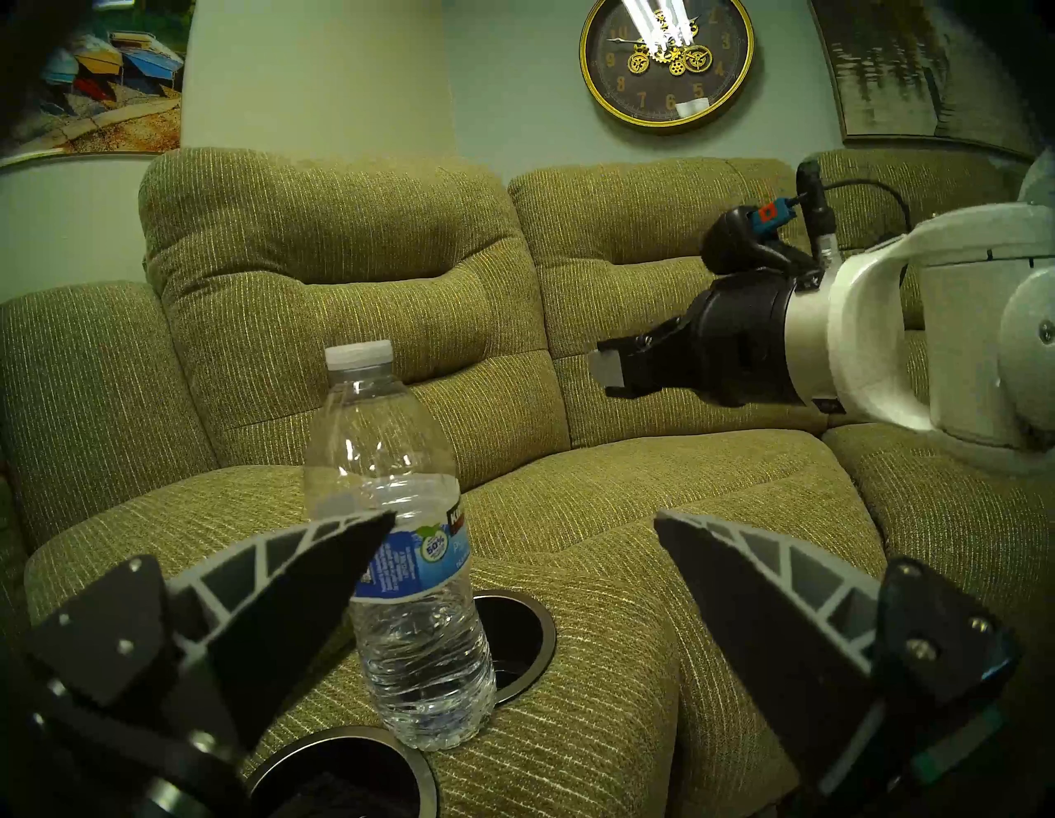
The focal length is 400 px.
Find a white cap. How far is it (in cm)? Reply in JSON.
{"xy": [371, 353], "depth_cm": 16.0}
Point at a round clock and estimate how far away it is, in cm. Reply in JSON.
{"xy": [664, 64], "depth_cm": 114.8}
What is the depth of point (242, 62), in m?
0.805
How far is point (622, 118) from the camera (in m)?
1.247
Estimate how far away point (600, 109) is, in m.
1.328
